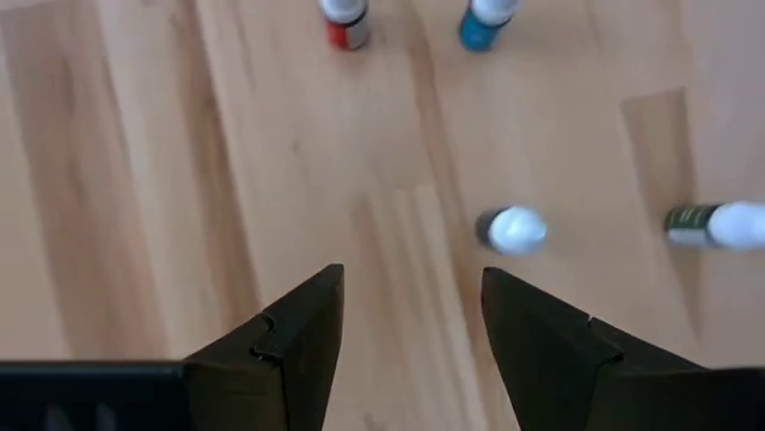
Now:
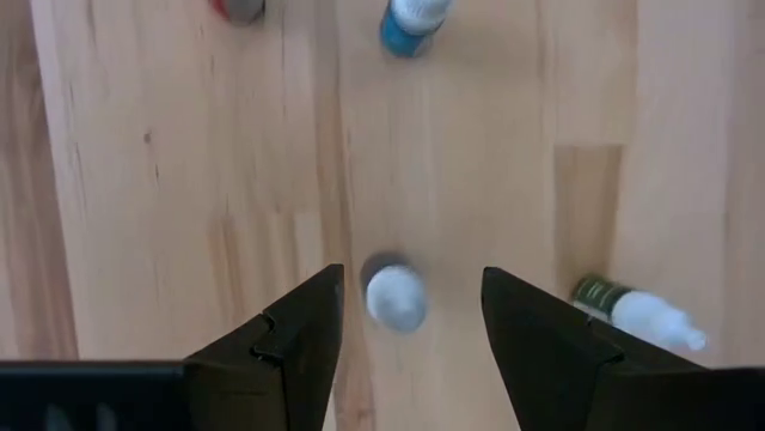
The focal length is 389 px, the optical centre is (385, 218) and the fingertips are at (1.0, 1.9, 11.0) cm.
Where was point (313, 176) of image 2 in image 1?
[425, 157]
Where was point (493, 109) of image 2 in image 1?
[562, 79]
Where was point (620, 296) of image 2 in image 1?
[713, 209]
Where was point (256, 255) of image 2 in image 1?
[388, 224]
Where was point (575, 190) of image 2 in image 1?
[648, 134]
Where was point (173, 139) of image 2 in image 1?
[315, 144]
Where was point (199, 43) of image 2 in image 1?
[325, 71]
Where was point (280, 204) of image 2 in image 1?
[402, 182]
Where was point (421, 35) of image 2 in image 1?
[498, 26]
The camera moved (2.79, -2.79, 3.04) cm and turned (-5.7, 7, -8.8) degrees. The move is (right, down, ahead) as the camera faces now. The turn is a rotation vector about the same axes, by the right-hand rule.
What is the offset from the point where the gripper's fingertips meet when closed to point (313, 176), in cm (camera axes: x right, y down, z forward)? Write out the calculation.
Same point in image 1: (425, 157)
Lens distortion: small
Without the rotation = (425, 157) rotated by (5.7, -7, 8.8) degrees = (390, 121)
Shift in x = 390 - 313 = 77 px
Pixels from centre = 390 - 385 = 5 px
Depth = (focal length * move right - pixels from centre * move ahead) / shift = (389 * 2.79 - 5 * 3.04) / 77 = (1085.31 - 15.2) / 77 = 1070.11 / 77 = 13.9 cm
Right of the camera = (x - centre x) * depth / focal length = (313 - 385) * 13.9 / 389 = -2.6 cm
Down from the camera = (y - centre y) * depth / focal length = (176 - 218) * 13.9 / 389 = -1.5 cm
Offset = (right, down, depth) - fingertips = (-2.6, -1.5, 13.9) - (1.0, 1.9, 11.0) = (-3.6, -3.4, 2.9) cm
Would the fingertips close on that exact spot? no
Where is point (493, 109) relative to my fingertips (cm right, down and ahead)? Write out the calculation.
Same point in image 1: (562, 79)
Lens distortion: small
Without the rotation = (562, 79) rotated by (5.7, -7, 8.8) degrees = (534, 67)
Shift in y = 67 - 109 = -42 px
Pixels from centre = 67 - 218 = -151 px
Depth = (focal length * move down - pixels from centre * move ahead) / shift = (389 * (-2.79) - (-151) * 3.04) / (-42) = (-1085.31 - (-459.04)) / (-42) = -626.27 / (-42) = 14.9 cm
Right of the camera = (x - centre x) * depth / focal length = (493 - 385) * 14.9 / 389 = 4.1 cm
Down from the camera = (y - centre y) * depth / focal length = (109 - 218) * 14.9 / 389 = -4.2 cm
Offset = (right, down, depth) - fingertips = (4.1, -4.2, 14.9) - (1.0, 1.9, 11.0) = (3.1, -6.1, 3.9) cm
Would the fingertips close on that exact spot? no
